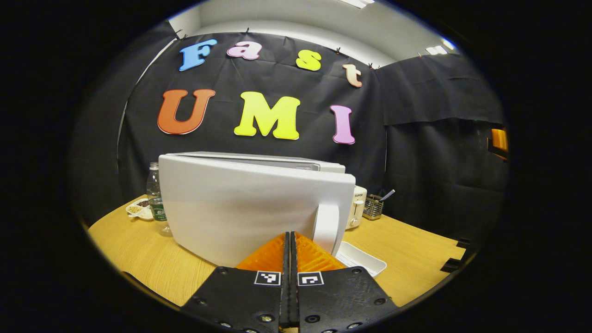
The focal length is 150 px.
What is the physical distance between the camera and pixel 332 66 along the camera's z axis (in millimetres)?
836

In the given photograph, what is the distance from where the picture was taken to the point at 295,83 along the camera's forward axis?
30.66 inches

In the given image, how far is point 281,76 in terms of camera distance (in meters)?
0.743

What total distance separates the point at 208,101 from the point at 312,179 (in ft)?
2.499

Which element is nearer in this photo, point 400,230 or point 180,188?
point 180,188

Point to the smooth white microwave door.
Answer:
(240, 208)

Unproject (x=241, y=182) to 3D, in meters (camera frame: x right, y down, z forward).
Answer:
(-0.056, 0.017, 0.151)

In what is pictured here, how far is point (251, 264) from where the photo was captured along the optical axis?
8.1 centimetres

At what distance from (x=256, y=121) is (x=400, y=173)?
38.67 inches

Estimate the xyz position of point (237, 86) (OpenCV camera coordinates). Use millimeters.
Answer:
(-305, -512, 657)

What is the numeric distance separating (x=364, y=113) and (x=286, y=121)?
0.591m

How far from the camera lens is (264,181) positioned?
0.487 ft

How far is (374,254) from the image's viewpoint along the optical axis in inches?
10.94

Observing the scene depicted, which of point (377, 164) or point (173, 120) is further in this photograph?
point (377, 164)

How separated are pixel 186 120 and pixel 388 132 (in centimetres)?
131.1

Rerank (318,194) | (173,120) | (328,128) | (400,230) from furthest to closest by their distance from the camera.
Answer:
1. (328,128)
2. (173,120)
3. (400,230)
4. (318,194)

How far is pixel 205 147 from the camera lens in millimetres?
614

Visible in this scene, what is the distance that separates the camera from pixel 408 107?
743 millimetres
